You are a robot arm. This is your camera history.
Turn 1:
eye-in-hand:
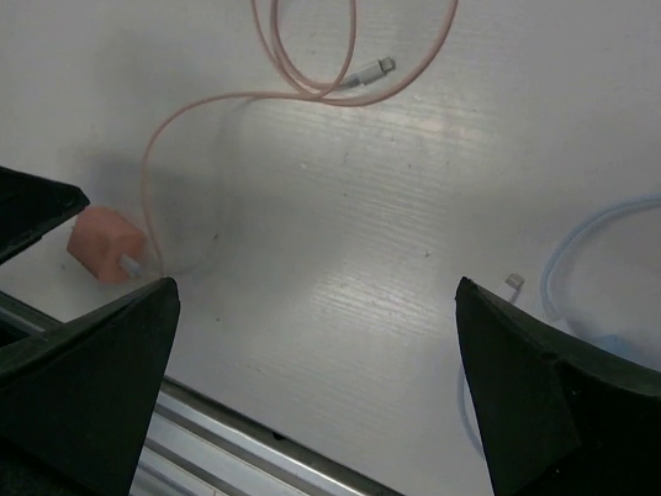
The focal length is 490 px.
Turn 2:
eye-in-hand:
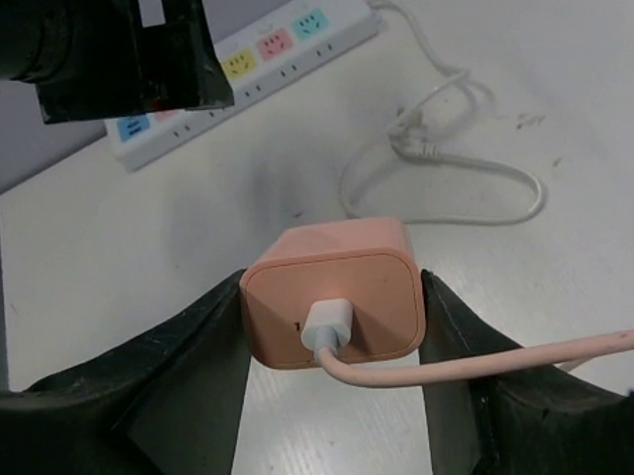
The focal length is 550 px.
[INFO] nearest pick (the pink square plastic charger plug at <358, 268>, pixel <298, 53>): The pink square plastic charger plug at <358, 268>
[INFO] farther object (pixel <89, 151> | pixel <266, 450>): Pixel <89, 151>
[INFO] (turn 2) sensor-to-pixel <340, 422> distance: 407 millimetres
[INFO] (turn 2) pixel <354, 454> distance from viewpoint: 394 millimetres
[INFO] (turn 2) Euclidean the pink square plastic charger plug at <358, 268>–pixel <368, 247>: 5 millimetres
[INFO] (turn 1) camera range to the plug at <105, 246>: 339 millimetres
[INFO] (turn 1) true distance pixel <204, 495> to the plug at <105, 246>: 188 millimetres
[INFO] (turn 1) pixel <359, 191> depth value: 283 millimetres
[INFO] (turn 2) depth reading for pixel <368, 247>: 126 millimetres
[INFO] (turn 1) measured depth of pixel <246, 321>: 322 millimetres
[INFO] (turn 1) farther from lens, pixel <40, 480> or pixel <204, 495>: Pixel <204, 495>
